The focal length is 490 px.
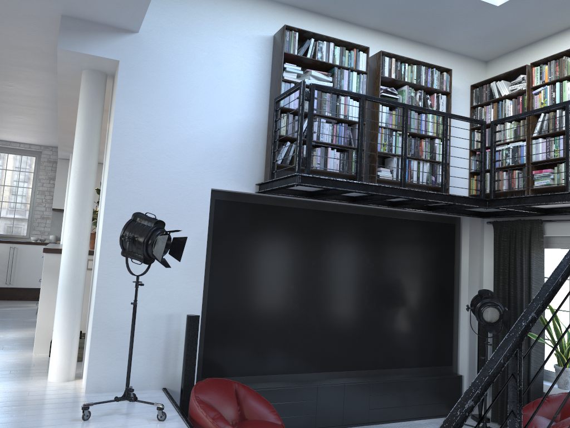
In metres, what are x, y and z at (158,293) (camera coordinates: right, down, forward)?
(-1.18, 0.93, 4.59)

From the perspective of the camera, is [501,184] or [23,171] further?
[23,171]

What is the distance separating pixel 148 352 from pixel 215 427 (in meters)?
1.11

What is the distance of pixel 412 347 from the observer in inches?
232

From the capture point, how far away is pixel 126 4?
4.15 meters

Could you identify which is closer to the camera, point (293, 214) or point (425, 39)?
point (293, 214)

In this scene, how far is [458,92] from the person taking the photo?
635cm

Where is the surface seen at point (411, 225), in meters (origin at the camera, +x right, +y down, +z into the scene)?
(1.55, 0.38, 6.02)

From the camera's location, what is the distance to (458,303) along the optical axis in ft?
20.4

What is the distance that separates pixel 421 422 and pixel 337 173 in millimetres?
3051

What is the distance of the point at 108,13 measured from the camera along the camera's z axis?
435 centimetres

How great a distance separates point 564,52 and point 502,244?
7.35 feet

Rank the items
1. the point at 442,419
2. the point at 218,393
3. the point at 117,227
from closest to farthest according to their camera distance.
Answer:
the point at 218,393, the point at 117,227, the point at 442,419

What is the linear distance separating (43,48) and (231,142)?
7.49 feet

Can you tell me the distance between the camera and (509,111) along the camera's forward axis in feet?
19.2

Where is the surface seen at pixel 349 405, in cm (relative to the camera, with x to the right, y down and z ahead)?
(71, 230, 539)

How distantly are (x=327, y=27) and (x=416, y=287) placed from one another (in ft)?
10.6

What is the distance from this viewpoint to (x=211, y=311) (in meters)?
4.91

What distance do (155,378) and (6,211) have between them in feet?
25.8

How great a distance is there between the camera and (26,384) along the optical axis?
4426 mm

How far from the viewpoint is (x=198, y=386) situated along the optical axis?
413 cm

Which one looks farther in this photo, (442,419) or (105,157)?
(442,419)

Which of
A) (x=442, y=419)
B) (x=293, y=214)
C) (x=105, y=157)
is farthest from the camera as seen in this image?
(x=442, y=419)
